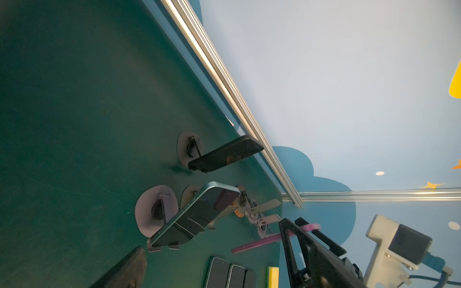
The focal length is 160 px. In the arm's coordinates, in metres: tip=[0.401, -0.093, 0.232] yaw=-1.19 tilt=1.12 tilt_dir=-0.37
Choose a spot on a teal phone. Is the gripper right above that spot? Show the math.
Teal phone: at (216, 195)
Going straight down, the gripper lands at: (91, 227)
Offset right in the picture ≈ 0.088 m
Offset up in the picture ≈ 0.037 m
Picture right, in the arm's axes = (cos(yaw), sin(yaw)) = (cos(-1.19), sin(-1.19)) = (0.372, -0.928)
Picture up, in the arm's axes = (-sin(yaw), cos(yaw)) = (0.928, 0.372)
Move = offset right · picture right + offset up · picture up = 0.088 · (0.372, -0.928) + 0.037 · (0.928, 0.372) = (0.067, -0.068) m
Target = tip + move = (0.401, -0.093) + (0.067, -0.068) = (0.468, -0.161) m
Distance to move = √(0.067² + (-0.068)²) = 0.095 m
Lined up (within 0.02 m)? 0.095 ≥ 0.02, so no
